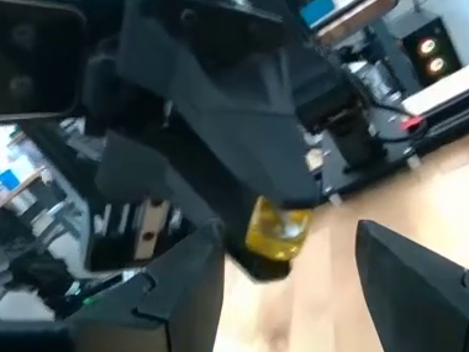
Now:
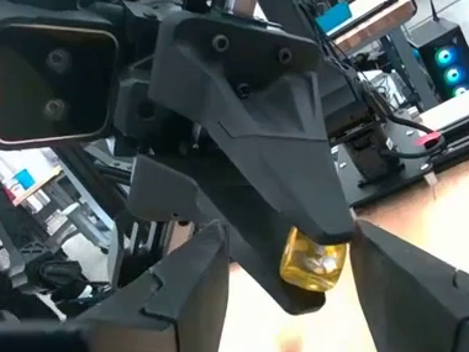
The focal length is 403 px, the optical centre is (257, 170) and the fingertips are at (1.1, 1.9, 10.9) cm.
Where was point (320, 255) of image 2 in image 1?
[285, 221]
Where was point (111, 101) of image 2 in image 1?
[79, 79]
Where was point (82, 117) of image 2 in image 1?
[49, 95]
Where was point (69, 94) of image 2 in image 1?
[36, 71]
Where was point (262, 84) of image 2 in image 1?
[231, 61]
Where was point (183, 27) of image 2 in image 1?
[149, 2]
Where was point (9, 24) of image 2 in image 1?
out of view
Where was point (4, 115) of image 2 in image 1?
out of view
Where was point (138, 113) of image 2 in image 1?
[107, 90]
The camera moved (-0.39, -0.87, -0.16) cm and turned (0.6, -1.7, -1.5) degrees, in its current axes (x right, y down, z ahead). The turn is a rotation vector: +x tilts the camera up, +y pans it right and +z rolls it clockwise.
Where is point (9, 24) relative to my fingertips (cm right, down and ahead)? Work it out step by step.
Same point in image 1: out of view, so can't triangulate
Estimated depth ≈ 11.7 cm
Right of the camera = (x − centre x) × depth / focal length = (9 − 257) × 11.7 / 403 = -7.2 cm
Down from the camera = (y − centre y) × depth / focal length = (24 − 170) × 11.7 / 403 = -4.2 cm
From the fingertips = (right, down, depth) − fingertips = (-7.2, -4.2, 11.7) − (1.1, 1.9, 10.9) = (-8.3, -6.1, 0.8) cm
Is that point where the fingertips would close? no
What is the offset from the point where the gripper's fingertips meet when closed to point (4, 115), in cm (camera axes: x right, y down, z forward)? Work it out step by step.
Same point in image 1: out of view, so can't triangulate
Estimated depth ≈ 12.5 cm
Right of the camera = (x − centre x) × depth / focal length = (4 − 257) × 12.5 / 403 = -7.8 cm
Down from the camera = (y − centre y) × depth / focal length = (115 − 170) × 12.5 / 403 = -1.7 cm
From the fingertips = (right, down, depth) − fingertips = (-7.8, -1.7, 12.5) − (1.1, 1.9, 10.9) = (-8.9, -3.6, 1.6) cm
Is that point where the fingertips would close? no
